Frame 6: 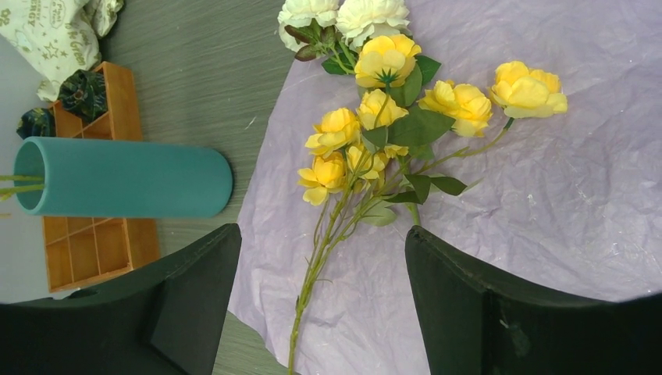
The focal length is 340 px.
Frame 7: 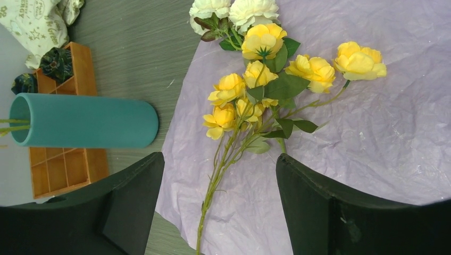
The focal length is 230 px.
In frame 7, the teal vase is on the left.
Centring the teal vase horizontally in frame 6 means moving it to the right.
